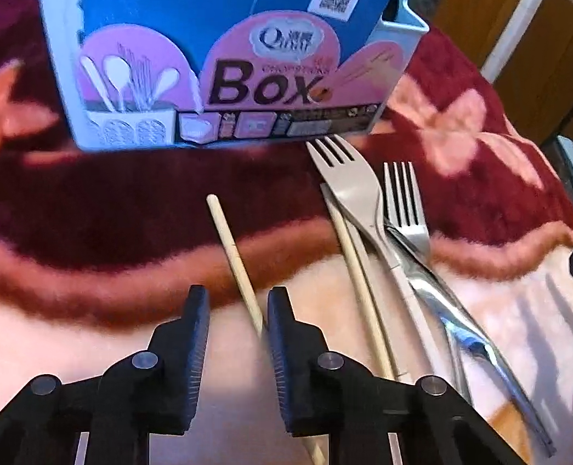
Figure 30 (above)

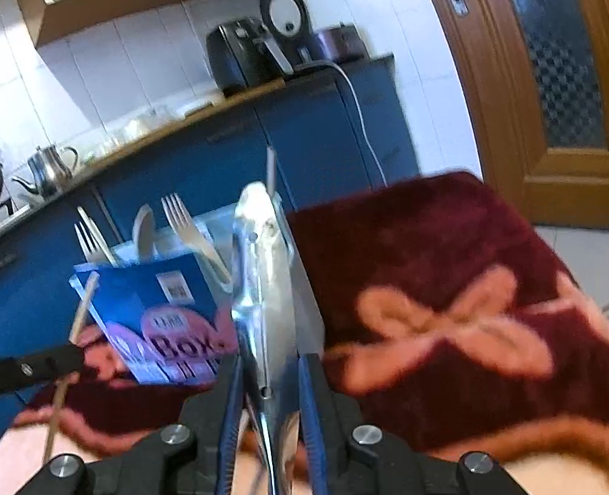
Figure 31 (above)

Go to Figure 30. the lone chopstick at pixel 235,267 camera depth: 13.4cm.
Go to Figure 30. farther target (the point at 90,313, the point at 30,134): The point at 30,134.
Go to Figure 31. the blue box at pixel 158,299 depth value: 24.7cm.
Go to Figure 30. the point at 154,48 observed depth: 10.7cm.
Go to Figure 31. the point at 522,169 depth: 123.7cm.
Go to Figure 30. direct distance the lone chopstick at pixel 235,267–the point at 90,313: 6.1cm.
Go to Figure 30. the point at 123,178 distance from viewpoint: 14.3cm.
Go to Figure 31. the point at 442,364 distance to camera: 21.7cm.
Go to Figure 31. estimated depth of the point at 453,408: 18.5cm.
